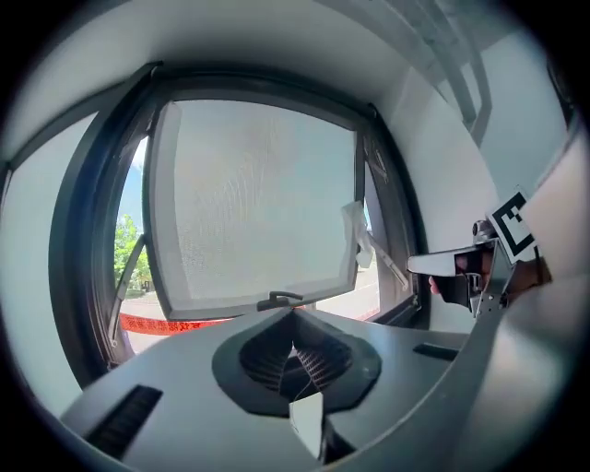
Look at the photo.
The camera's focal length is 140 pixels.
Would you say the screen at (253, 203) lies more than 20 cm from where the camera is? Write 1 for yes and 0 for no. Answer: 1
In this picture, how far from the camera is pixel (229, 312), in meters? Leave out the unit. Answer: 0.429
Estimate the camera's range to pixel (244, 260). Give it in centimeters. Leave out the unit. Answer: 45.3
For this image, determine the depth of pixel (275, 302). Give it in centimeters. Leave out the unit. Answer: 48.5
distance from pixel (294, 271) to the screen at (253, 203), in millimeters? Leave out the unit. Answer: 294
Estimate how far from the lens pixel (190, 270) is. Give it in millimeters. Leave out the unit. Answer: 387
